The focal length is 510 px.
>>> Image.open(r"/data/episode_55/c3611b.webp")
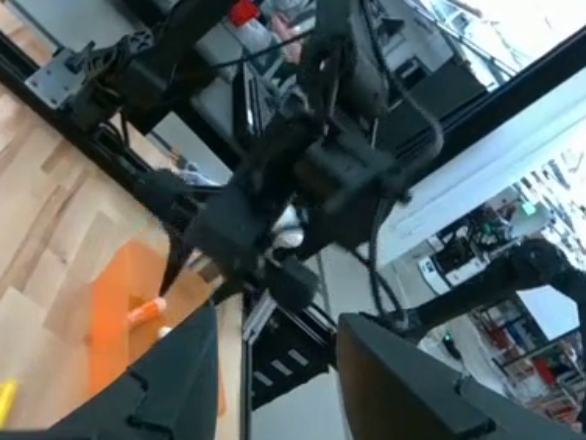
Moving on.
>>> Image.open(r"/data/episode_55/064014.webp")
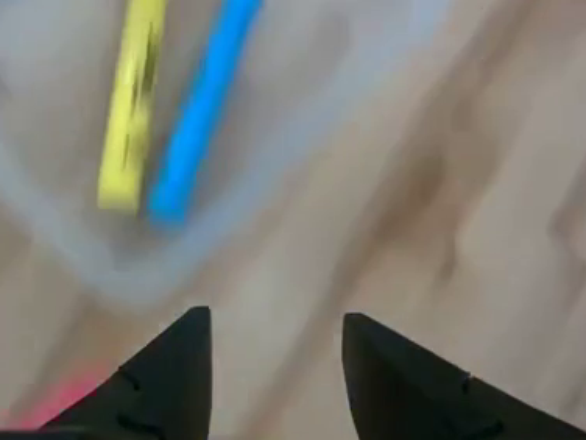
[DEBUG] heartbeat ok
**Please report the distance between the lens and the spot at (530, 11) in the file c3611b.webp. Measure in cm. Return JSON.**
{"estimate_cm": 410.7}

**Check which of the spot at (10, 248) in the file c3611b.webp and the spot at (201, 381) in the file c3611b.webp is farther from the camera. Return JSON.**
{"estimate": "spot at (10, 248) in the file c3611b.webp"}

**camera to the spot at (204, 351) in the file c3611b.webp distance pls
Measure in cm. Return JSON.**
{"estimate_cm": 8.2}

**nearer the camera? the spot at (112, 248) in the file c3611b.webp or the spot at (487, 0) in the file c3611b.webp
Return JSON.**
{"estimate": "spot at (112, 248) in the file c3611b.webp"}

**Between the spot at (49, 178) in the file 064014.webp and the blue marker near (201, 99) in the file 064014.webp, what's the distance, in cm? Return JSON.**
{"estimate_cm": 7.5}

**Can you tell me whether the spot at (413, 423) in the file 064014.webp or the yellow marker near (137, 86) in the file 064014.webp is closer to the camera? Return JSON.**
{"estimate": "spot at (413, 423) in the file 064014.webp"}

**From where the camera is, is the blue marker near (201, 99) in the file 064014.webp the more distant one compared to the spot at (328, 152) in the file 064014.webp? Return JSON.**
{"estimate": false}

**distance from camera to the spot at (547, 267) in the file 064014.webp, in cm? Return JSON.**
{"estimate_cm": 30.3}

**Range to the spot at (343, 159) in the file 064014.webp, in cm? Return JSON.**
{"estimate_cm": 26.0}

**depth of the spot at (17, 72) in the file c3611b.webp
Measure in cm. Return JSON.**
{"estimate_cm": 61.2}

